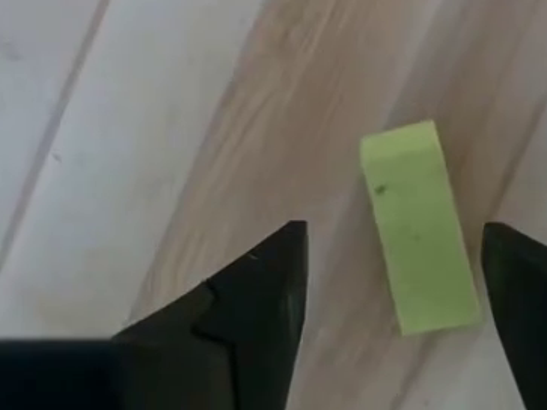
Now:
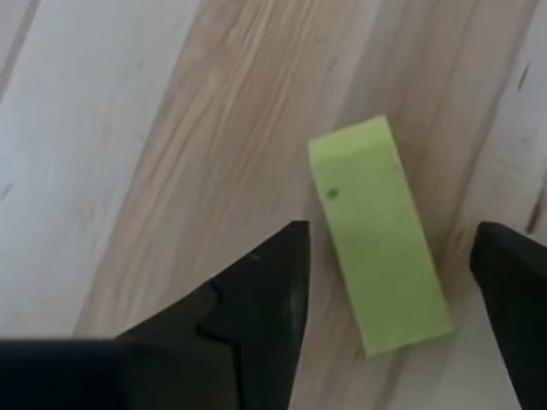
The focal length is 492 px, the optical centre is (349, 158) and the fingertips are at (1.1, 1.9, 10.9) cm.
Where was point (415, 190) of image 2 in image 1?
[456, 189]
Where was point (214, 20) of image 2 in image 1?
[277, 17]
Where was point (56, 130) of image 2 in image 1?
[127, 112]
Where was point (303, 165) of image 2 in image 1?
[355, 159]
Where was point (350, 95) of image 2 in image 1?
[402, 97]
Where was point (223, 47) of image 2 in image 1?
[284, 44]
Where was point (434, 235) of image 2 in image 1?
[471, 231]
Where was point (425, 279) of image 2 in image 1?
[459, 270]
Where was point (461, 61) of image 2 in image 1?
[508, 74]
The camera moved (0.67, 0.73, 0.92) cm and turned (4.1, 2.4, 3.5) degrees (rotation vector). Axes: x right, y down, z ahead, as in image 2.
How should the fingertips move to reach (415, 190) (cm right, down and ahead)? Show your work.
Match in image 1: (456, 189)
Lens distortion: small
Corrected for the turn = (456, 189) rotated by (-4.1, -2.4, -3.5) degrees = (438, 218)
Parallax in y = 218 - 190 = 28 px
Pixels from centre = 218 - 158 = 60 px
Depth = (focal length * move down - pixels from centre * move ahead) / parallax = (492 * 0.73 - 60 * 0.92) / 28 = (359.16 - 55.2) / 28 = 303.96 / 28 = 10.9 cm
Right of the camera = (x - centre x) * depth / focal length = (415 - 349) * 10.9 / 492 = 1.5 cm
Down from the camera = (y - centre y) * depth / focal length = (190 - 158) * 10.9 / 492 = 0.7 cm
Offset = (right, down, depth) - fingertips = (1.5, 0.7, 10.9) - (1.1, 1.9, 10.9) = (0.4, -1.2, 0.0) cm
If I closed now, would that point be between the fingertips? maybe
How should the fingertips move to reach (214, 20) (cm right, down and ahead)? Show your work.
Match in image 1: (277, 17)
Lens distortion: small
Corrected for the turn = (277, 17) rotated by (-4.1, -2.4, -3.5) degrees = (250, 59)
Parallax in y = 59 - 20 = 39 px
Pixels from centre = 59 - 158 = -99 px
Depth = (focal length * move down - pixels from centre * move ahead) / parallax = (492 * 0.73 - (-99) * 0.92) / 39 = (359.16 - (-91.08)) / 39 = 450.24 / 39 = 11.5 cm
Right of the camera = (x - centre x) * depth / focal length = (214 - 349) * 11.5 / 492 = -3.2 cm
Down from the camera = (y - centre y) * depth / focal length = (20 - 158) * 11.5 / 492 = -3.2 cm
Offset = (right, down, depth) - fingertips = (-3.2, -3.2, 11.5) - (1.1, 1.9, 10.9) = (-4.3, -5.1, 0.6) cm
If I closed now, would that point be between the fingertips? no
